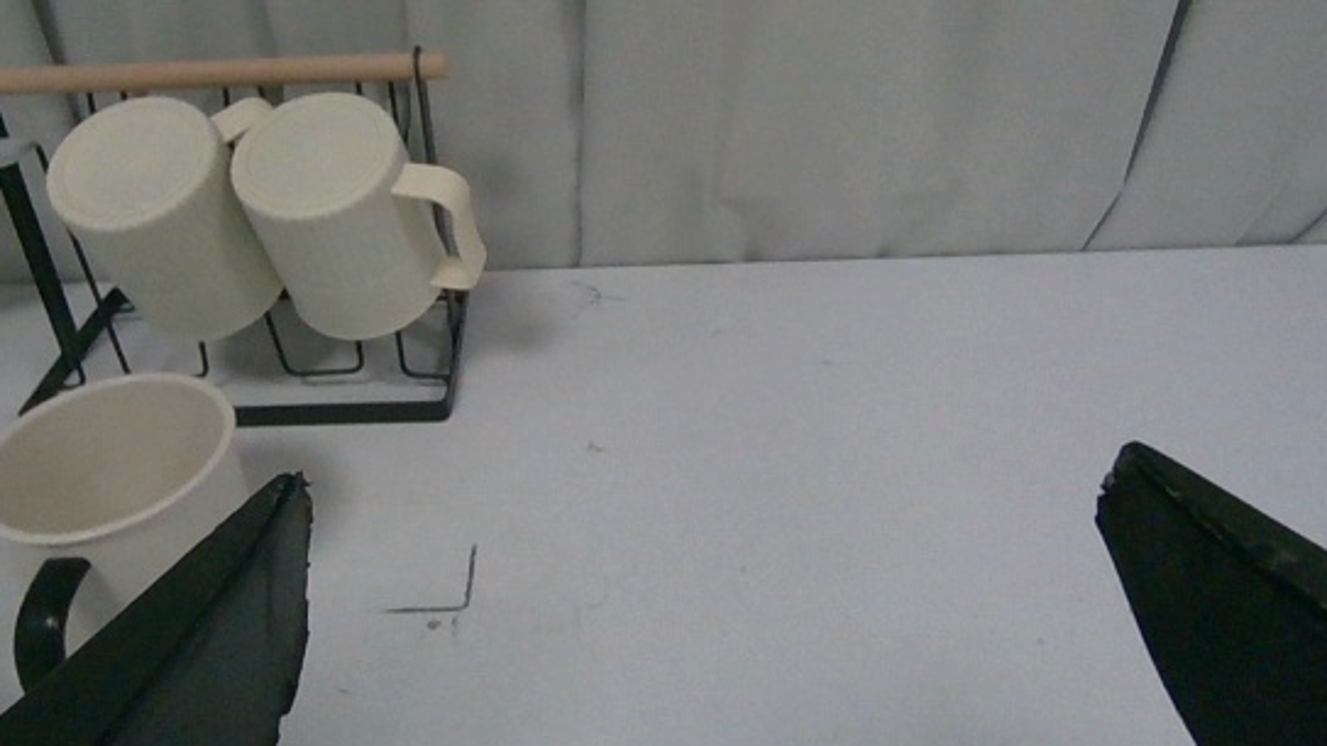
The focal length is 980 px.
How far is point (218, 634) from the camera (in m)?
0.08
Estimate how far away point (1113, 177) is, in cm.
58.4
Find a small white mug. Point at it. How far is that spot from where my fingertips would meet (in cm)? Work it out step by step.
Where the fingertips would meet: at (663, 480), depth ≈ 10.0 cm
Small white mug: at (138, 177), depth ≈ 41.5 cm
Ahead = object depth - fingertip depth = 41.5 - 10.0 = 31.5 cm
Right of the fingertips ≈ -20.0 cm
Down from the fingertips ≈ -5.9 cm
Distance = √(ahead² + right² + down²) = √(31.5² + (-20.0)² + (-5.9)²) = 37.8 cm
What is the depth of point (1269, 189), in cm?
59.9
